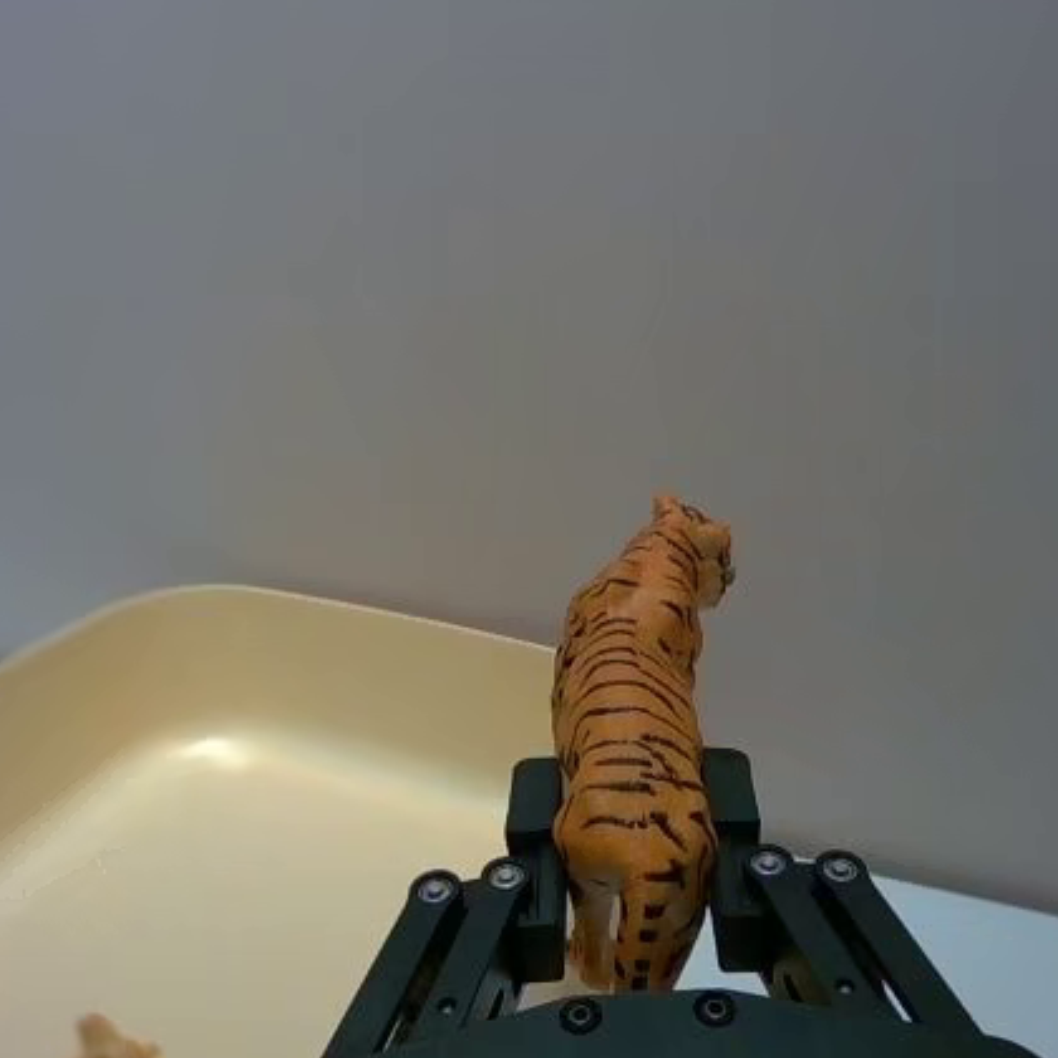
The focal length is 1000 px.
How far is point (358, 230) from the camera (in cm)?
36.6
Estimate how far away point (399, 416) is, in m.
0.395
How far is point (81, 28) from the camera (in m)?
0.363
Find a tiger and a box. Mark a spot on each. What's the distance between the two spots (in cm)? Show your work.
Tiger: at (633, 701), depth ~ 16.6 cm
Box: at (182, 701), depth ~ 45.9 cm
Difference in the image plane ~ 20.5 cm
Depth difference = 45.9 - 16.6 = 29.3 cm
Straight-line distance = sqrt(difference in the image plane**2 + depth difference**2) = sqrt(20.5**2 + 29.3**2) = 35.8 cm
